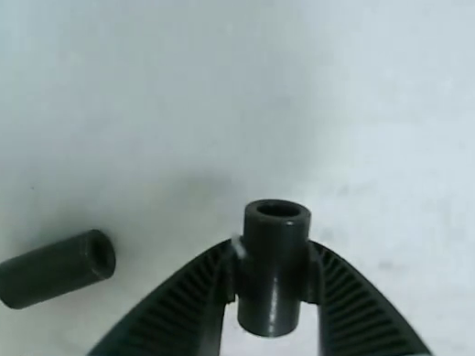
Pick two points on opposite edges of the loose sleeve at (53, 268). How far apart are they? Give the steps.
Physical size ≈ 1.6 cm
Edges: (46, 246), (63, 294)
Size in the image = sqrt((63 - 46)^2 + (294 - 246)^2) = 51 px
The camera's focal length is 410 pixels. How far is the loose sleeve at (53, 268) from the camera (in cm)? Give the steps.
Depth = focal length * physical size / size in the image = 410 * 1.6 / 51 = 12.9 cm
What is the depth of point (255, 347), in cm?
14.8
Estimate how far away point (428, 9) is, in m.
0.12
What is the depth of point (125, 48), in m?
0.12
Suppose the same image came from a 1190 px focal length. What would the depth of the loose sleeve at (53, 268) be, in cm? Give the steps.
Depth = focal length * physical size / size in the image = 1190 * 1.6 / 51 = 37.3 cm
